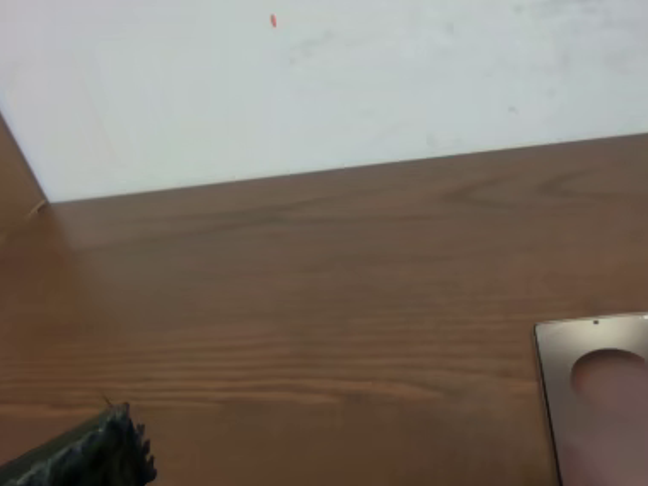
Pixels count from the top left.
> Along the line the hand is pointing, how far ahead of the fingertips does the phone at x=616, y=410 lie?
0.152 m
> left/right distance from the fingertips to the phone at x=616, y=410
right 0.112 m
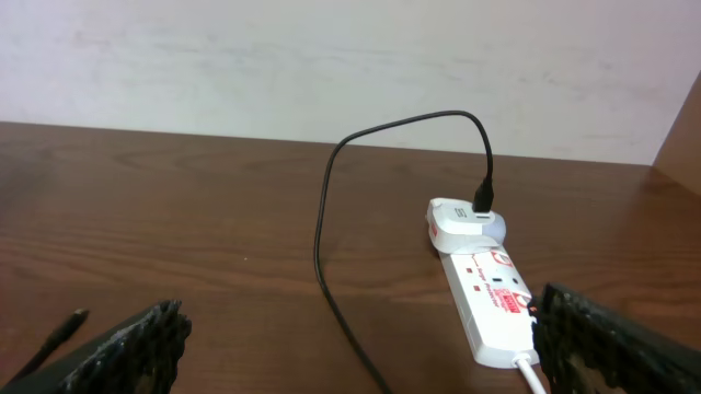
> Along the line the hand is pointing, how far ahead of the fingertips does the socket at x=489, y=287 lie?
0.172 m
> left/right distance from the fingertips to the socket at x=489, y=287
right 0.120 m
